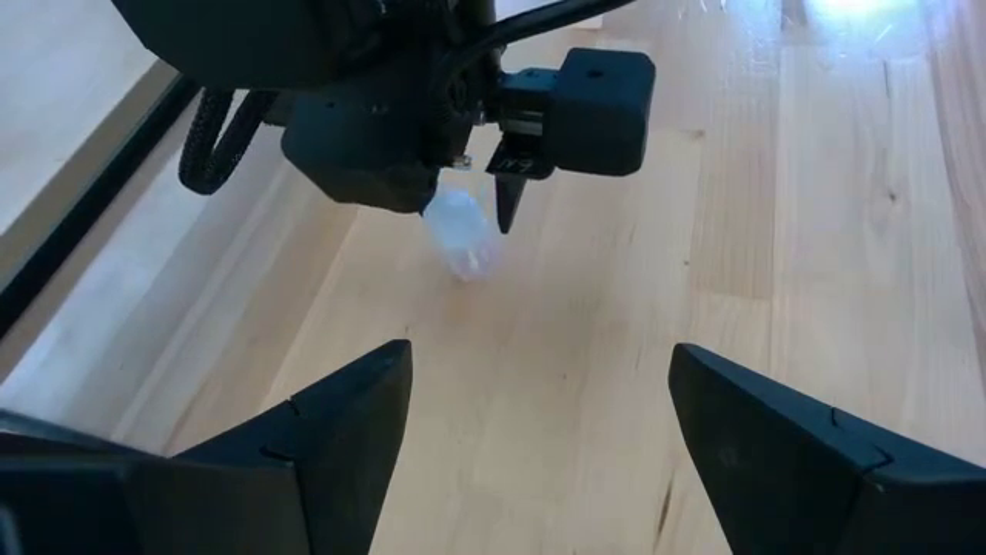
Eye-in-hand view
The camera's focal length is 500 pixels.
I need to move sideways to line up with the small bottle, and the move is 3.0 cm left.
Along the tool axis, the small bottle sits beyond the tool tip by 18.2 cm.
